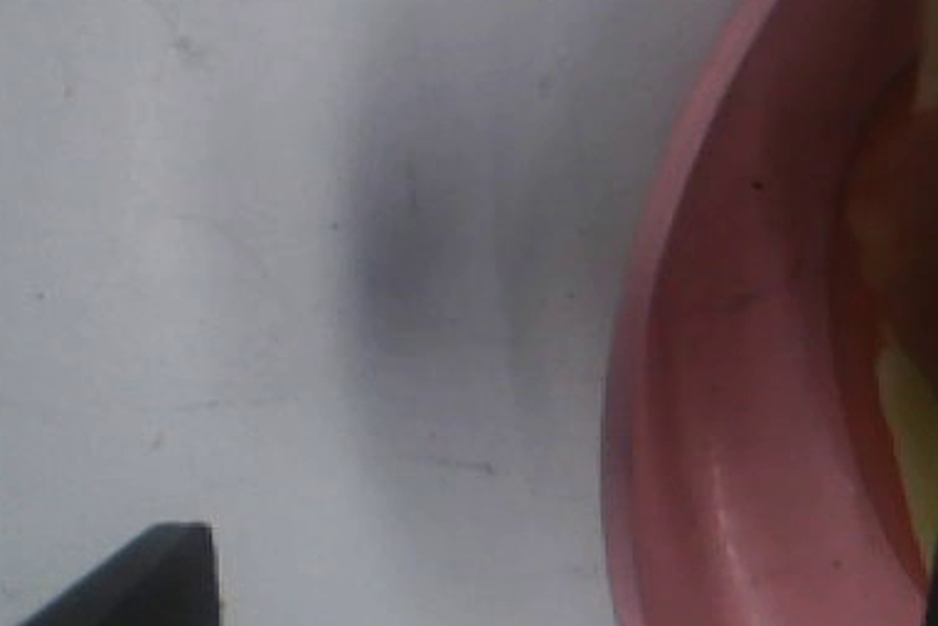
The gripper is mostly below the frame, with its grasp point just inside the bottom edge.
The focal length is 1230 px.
To bring the tool in line with the pink plate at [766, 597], nudge it right.
The pink plate lies ahead of the gripper tips, along the gripper axis, by 5 centimetres.
